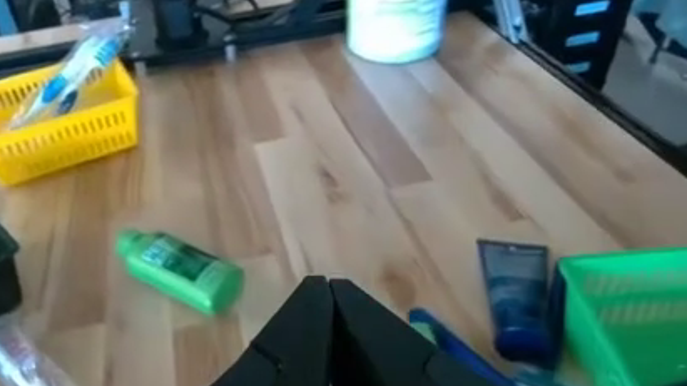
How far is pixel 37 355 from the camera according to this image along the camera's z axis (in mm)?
315

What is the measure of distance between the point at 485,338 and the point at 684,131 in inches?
83.63

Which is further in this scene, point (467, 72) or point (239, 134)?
point (467, 72)

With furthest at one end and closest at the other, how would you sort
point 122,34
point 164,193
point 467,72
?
point 467,72 → point 122,34 → point 164,193

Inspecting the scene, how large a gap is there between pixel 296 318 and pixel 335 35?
63.9 cm

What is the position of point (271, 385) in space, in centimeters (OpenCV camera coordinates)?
(-0.9, 2.3, 6.3)

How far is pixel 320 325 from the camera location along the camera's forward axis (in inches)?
3.22

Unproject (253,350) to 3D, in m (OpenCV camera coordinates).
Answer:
(-0.012, 0.021, 0.072)

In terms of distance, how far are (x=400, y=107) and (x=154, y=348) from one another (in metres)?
0.334

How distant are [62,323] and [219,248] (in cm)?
12.1

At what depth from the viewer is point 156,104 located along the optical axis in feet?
1.855

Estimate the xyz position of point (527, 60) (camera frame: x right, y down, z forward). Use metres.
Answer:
(0.195, -0.141, 0.614)

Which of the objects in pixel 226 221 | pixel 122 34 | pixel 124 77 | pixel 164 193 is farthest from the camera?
pixel 122 34

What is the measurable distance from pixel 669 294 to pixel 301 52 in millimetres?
460

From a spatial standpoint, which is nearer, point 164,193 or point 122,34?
point 164,193

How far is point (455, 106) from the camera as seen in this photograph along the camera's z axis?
54.7 centimetres

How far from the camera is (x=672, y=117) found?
2175 millimetres

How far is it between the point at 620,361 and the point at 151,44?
1.866ft

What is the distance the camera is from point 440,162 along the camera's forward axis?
474 mm

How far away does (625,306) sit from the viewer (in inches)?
12.80

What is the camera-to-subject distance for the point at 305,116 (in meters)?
0.539

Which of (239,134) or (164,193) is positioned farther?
(239,134)

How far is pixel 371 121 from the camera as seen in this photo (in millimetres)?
530
